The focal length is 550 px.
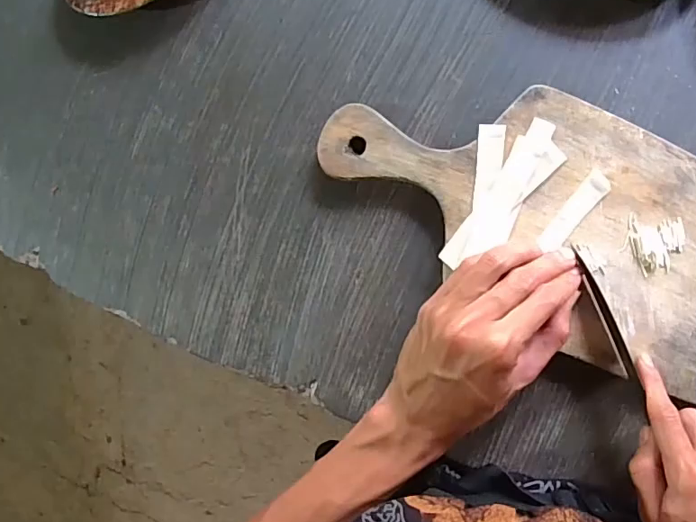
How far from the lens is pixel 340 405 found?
381 millimetres

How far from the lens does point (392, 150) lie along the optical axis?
355 mm

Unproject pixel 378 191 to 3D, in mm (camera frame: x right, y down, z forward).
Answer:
(20, -46, 372)

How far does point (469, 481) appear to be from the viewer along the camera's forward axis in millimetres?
347

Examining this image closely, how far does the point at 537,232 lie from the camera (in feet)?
1.116

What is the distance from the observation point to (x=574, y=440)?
1.148ft

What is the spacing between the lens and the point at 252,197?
15.32 inches

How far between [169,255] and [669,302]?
35.9 centimetres

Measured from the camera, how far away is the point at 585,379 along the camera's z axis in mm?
351

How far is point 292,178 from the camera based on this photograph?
1.254ft

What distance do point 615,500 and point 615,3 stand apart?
1.223 ft

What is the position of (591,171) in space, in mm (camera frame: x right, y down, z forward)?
(153, -63, 331)

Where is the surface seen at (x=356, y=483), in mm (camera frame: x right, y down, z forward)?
(1, 138, 329)

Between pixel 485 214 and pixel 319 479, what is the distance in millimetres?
200

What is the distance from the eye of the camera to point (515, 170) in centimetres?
33.8
